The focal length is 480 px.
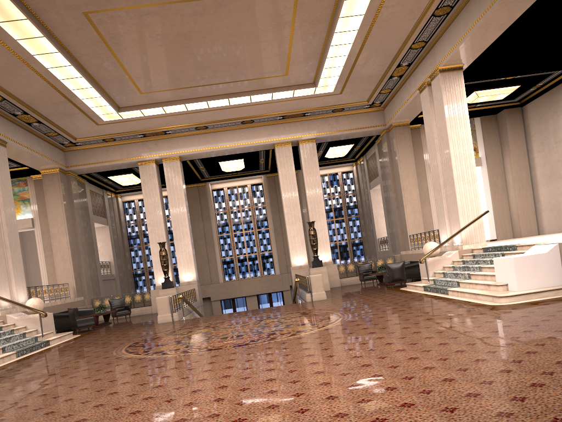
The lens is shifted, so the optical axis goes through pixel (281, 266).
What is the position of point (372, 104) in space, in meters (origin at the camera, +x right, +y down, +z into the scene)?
(3.75, -6.63, 19.84)

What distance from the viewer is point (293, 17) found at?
1224 cm

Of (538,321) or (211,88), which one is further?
(211,88)

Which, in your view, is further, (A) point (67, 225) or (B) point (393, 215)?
(B) point (393, 215)

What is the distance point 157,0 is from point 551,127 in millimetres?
15227

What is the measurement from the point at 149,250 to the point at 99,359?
18972 mm

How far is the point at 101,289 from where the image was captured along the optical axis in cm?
2243

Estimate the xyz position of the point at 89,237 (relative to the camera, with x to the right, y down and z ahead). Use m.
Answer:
(-8.64, -1.33, 21.85)

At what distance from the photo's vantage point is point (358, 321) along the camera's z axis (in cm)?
938

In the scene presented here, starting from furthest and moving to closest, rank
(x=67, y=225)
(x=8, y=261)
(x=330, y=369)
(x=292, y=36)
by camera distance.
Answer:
(x=67, y=225) → (x=8, y=261) → (x=292, y=36) → (x=330, y=369)

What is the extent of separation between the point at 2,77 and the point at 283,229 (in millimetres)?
16373

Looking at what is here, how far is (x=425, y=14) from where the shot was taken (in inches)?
498

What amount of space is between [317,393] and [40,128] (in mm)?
16340

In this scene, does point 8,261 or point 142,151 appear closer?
point 8,261

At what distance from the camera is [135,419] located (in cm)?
481

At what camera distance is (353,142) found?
2297 centimetres

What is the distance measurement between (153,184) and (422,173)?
11.4m

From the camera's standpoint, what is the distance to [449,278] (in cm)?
1288

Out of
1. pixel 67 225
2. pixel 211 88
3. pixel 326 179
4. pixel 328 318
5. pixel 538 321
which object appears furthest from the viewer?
pixel 326 179

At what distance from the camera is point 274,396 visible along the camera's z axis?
4934 mm

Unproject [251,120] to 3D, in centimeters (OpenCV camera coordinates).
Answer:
(-122, -593, 1967)

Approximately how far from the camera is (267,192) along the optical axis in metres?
27.2

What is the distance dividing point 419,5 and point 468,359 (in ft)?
34.3
